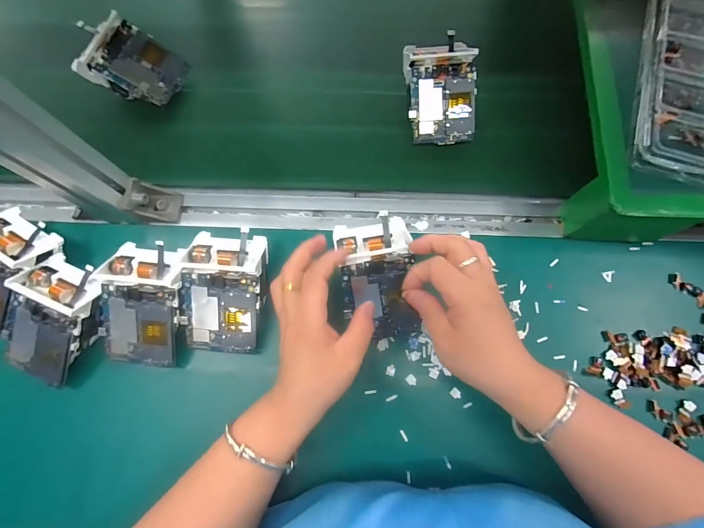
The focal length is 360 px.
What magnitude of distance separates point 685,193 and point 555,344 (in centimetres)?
17.4

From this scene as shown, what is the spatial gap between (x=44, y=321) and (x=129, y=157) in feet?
0.750

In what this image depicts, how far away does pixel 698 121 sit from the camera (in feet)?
1.044

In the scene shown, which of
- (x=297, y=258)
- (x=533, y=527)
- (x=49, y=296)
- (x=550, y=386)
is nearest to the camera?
(x=533, y=527)

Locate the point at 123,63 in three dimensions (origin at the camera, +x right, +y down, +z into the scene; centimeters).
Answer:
(-26.2, -23.0, 41.5)

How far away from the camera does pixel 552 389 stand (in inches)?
10.10

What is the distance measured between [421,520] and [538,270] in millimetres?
267

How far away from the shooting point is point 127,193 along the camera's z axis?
371 mm

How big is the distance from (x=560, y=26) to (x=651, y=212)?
0.233 m

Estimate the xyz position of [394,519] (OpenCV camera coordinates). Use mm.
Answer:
(28, 169, 238)

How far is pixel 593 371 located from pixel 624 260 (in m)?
0.126

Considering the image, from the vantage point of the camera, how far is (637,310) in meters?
0.374

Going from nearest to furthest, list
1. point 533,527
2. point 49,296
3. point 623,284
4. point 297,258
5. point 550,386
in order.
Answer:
1. point 533,527
2. point 550,386
3. point 297,258
4. point 49,296
5. point 623,284

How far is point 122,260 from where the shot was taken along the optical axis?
1.138 ft

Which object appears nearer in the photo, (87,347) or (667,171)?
(667,171)

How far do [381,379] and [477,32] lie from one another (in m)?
0.446

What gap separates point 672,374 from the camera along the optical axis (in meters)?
0.353

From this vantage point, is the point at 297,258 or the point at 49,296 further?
the point at 49,296

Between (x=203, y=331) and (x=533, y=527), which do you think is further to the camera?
(x=203, y=331)

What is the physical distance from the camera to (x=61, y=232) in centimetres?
39.2

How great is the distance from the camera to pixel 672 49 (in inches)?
13.46

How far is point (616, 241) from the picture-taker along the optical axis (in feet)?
1.284

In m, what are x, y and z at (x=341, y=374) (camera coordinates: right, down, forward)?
(-0.008, 0.085, 0.276)
